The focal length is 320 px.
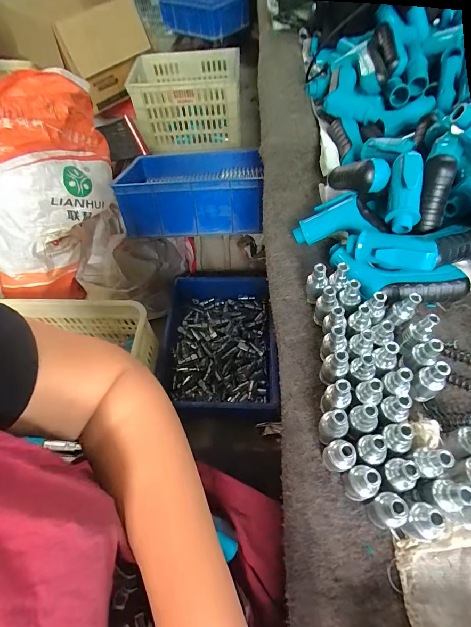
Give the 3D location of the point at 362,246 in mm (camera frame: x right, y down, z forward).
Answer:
(132, -70, 339)

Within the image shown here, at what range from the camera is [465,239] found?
1.080 ft

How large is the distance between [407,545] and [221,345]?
671 millimetres

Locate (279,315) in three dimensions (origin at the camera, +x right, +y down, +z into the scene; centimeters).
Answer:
(5.1, 0.2, 37.1)

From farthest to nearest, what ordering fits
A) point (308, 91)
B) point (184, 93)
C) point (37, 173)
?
1. point (184, 93)
2. point (37, 173)
3. point (308, 91)

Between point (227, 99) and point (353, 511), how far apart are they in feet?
5.306

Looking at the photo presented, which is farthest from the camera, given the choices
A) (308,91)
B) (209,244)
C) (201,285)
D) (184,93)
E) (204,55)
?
(204,55)

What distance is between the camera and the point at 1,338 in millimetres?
199

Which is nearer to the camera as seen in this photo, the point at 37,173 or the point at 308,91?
the point at 308,91

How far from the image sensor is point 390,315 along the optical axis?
1.072 feet

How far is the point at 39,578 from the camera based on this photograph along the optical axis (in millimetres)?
149

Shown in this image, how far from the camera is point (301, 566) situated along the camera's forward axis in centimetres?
24.3

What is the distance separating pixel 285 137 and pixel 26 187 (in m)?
0.563

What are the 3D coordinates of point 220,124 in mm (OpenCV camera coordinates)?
(-71, -886, 1516)

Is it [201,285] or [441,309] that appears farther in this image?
[201,285]

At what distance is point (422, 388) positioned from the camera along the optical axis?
0.289 metres

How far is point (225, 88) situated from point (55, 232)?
3.540ft

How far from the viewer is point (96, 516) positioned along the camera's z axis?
17.4 cm

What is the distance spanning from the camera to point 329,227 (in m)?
0.392

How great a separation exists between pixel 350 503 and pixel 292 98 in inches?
26.36

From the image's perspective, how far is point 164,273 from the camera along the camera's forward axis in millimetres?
951

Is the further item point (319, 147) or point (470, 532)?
point (319, 147)

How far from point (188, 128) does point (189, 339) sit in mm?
1146
